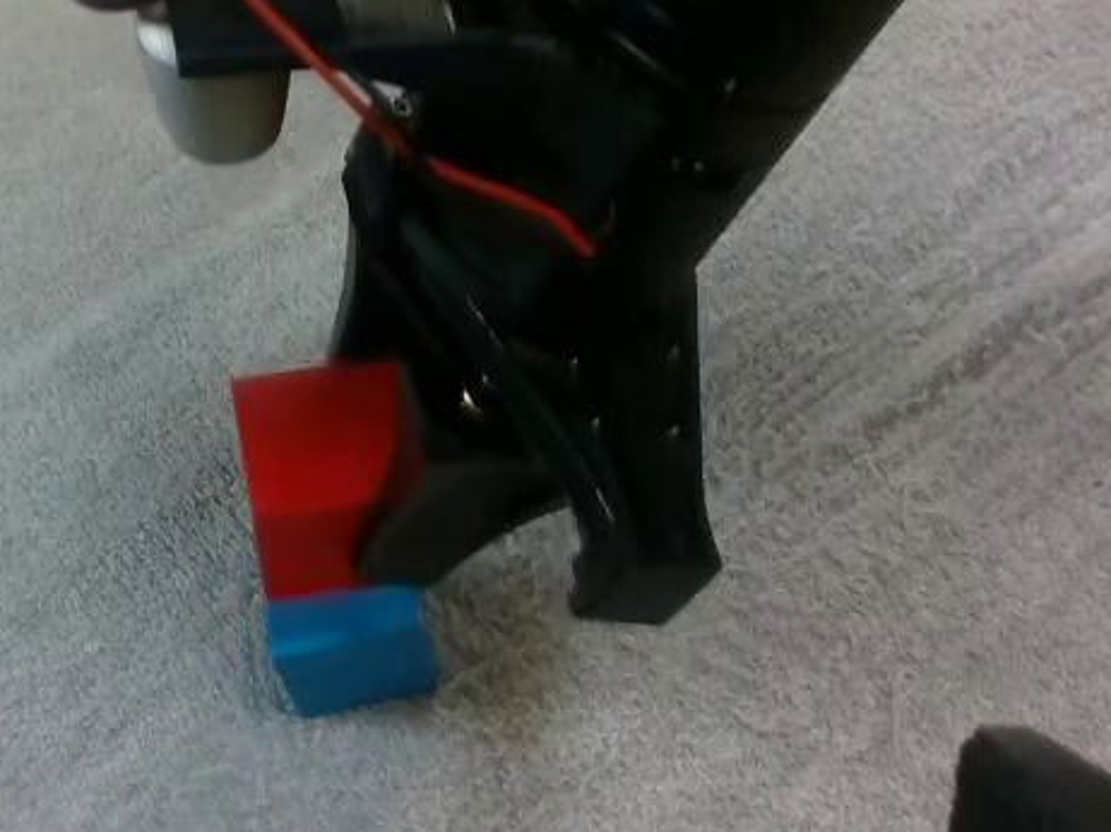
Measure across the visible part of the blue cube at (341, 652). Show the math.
Actual size ≈ 4.0 cm
Edges: (270, 662), (432, 641)
Apparent size = sqrt((432 - 270)^2 + (662 - 641)^2) = 163 px
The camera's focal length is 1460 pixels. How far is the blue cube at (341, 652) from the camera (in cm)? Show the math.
Distance = focal length * actual size / apparent size = 1460 * 4.0 / 163 = 35.8 cm
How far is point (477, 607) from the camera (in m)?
0.400
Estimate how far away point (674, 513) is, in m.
0.248
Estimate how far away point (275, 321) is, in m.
0.468
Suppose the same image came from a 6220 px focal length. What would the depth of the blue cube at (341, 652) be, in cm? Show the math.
Distance = focal length * actual size / apparent size = 6220 * 4.0 / 163 = 152.6 cm
